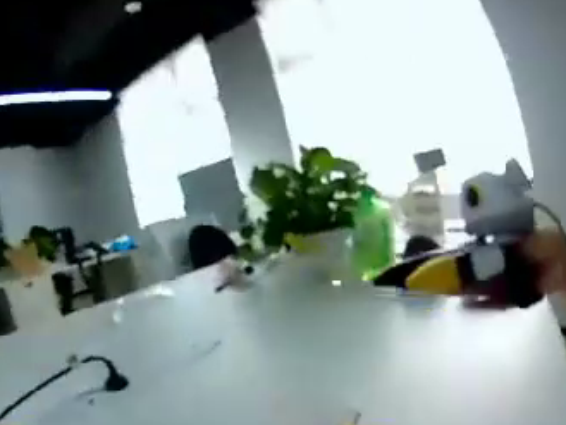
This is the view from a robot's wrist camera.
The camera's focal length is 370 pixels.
Q: Estimate the distance from the camera to the surface at <222, 86>.
A: 3.20 m.
Q: please estimate depth for the surface at <69, 284>
A: 2.94 m.
Q: What depth would a depth sensor at the camera report for the surface at <229, 271>?
A: 1.10 m.
Q: Identify the one closer to the camera: the surface at <93, 191> or the surface at <167, 78>.
A: The surface at <167, 78>.
